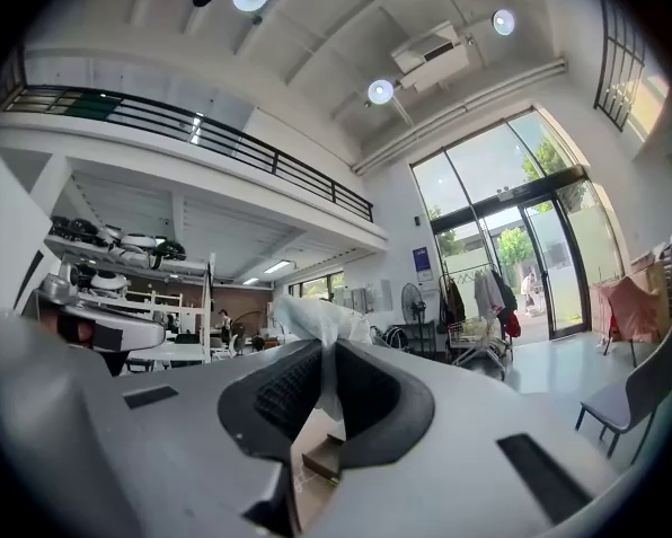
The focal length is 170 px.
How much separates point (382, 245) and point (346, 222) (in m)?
1.200

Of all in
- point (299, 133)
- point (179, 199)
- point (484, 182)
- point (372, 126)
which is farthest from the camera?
point (372, 126)

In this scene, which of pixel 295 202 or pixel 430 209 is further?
pixel 430 209

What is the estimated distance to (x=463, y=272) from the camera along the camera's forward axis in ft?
9.110

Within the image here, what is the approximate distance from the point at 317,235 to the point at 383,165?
2769 mm

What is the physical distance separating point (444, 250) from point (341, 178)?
282.5cm

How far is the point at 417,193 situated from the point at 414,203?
0.253m

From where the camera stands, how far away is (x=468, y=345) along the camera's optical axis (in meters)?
1.889

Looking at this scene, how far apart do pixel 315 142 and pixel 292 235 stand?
233.4 centimetres

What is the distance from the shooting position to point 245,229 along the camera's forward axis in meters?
2.841

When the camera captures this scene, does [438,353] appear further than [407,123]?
No

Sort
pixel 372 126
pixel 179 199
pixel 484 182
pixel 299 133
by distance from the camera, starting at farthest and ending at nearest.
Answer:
pixel 372 126 > pixel 299 133 > pixel 484 182 > pixel 179 199

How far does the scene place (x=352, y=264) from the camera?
14.687 feet

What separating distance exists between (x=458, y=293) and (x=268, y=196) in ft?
10.376

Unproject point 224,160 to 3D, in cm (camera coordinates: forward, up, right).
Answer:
(150.3, 120.9, -125.6)

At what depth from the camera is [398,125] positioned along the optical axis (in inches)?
139.46

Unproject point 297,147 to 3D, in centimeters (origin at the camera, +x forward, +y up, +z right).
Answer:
(294.6, 247.4, -79.1)

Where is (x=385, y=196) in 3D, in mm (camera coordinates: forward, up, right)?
(3944, 1787, 1228)

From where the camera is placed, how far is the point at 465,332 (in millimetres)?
2151

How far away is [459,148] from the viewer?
9.376 ft

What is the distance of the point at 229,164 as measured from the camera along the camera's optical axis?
5.035 feet

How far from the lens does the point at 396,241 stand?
3.632m

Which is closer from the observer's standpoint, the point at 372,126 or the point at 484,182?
the point at 484,182
